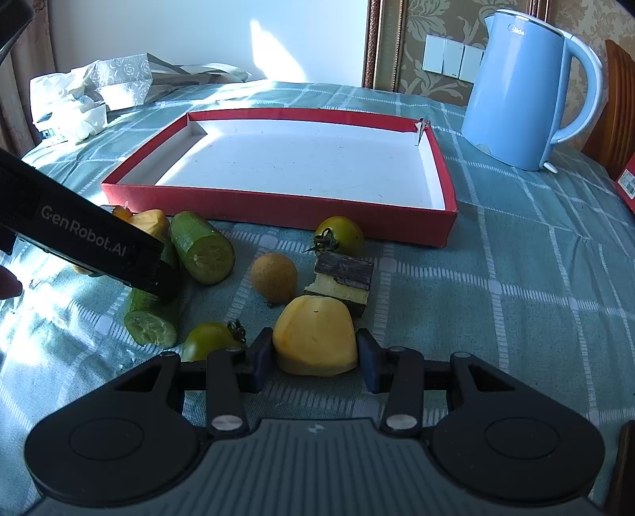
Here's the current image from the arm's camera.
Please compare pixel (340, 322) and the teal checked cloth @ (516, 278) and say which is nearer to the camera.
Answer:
pixel (340, 322)
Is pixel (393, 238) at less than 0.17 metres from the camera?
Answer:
no
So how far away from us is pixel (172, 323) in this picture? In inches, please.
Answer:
about 6.0 inches
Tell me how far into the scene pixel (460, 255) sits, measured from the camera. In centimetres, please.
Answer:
about 22.0 centimetres
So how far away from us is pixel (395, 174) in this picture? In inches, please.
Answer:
about 11.4 inches
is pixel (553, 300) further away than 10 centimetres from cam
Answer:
yes
